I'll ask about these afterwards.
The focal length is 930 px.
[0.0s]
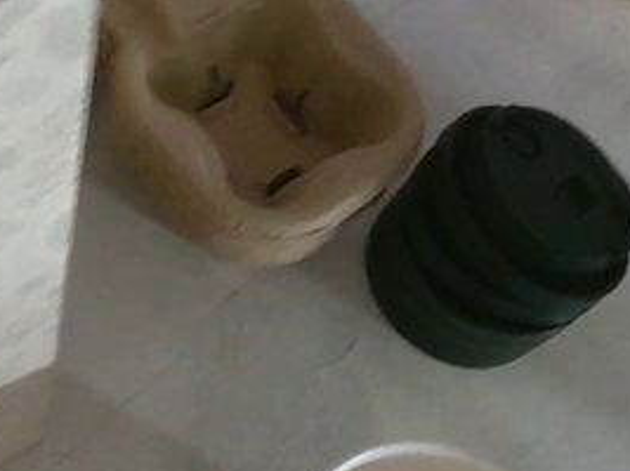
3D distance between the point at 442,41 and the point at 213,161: 20.1 centimetres
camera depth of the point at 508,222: 34.1 centimetres
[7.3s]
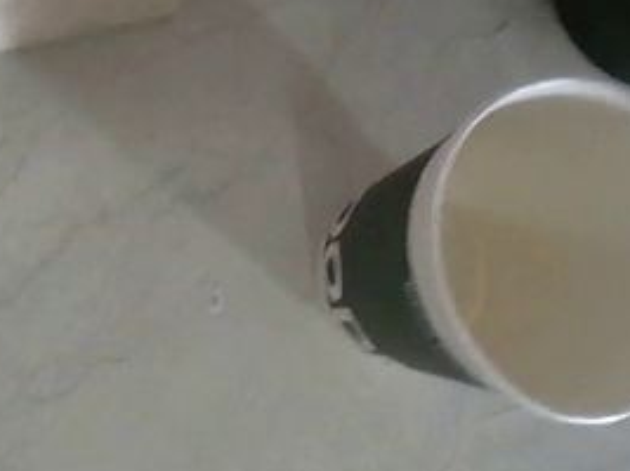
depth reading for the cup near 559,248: 31.1 centimetres
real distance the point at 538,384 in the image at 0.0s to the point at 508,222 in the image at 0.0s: 10.8 centimetres
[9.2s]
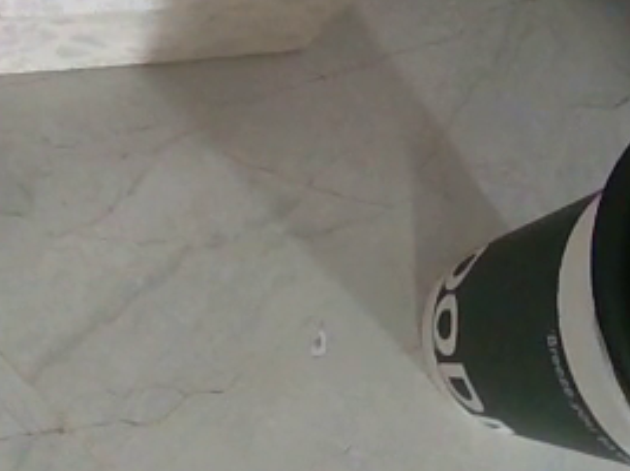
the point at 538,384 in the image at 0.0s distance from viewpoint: 41.8 centimetres
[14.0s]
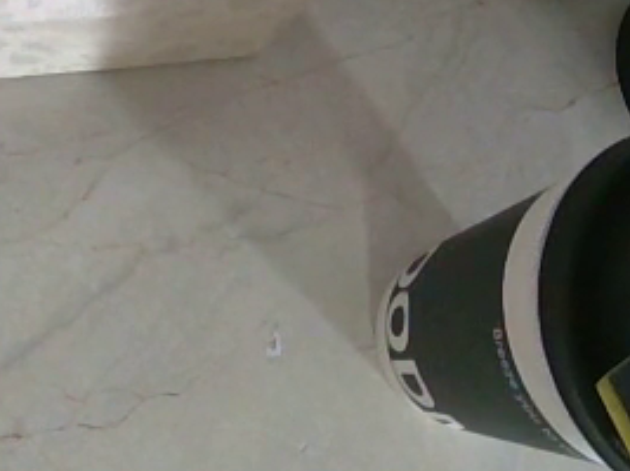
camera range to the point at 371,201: 33.7 centimetres
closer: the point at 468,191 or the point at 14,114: the point at 14,114
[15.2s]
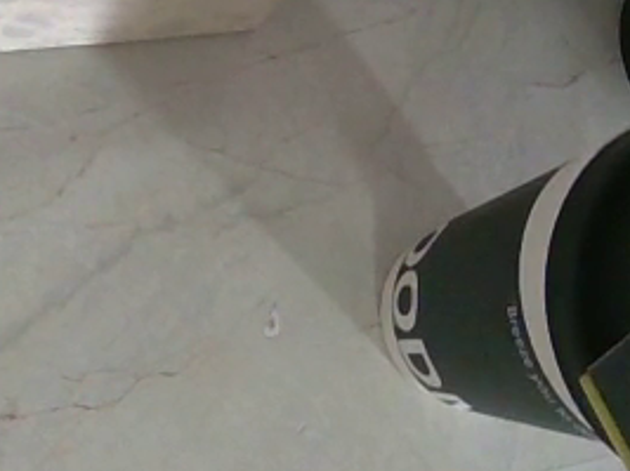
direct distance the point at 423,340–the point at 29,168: 13.4 centimetres
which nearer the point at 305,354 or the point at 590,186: the point at 590,186
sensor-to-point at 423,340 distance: 29.3 centimetres
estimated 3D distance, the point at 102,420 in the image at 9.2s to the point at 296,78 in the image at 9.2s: 13.3 centimetres
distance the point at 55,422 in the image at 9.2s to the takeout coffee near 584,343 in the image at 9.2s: 15.3 centimetres
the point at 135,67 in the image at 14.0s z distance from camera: 30.9 centimetres
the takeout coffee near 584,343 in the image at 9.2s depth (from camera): 22.6 centimetres
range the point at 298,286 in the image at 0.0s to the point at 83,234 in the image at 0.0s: 9.5 centimetres
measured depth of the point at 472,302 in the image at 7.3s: 34.8 centimetres
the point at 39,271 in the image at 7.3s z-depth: 29.7 centimetres
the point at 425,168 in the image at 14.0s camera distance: 34.8 centimetres
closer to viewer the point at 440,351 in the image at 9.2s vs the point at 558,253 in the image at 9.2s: the point at 558,253 in the image at 9.2s
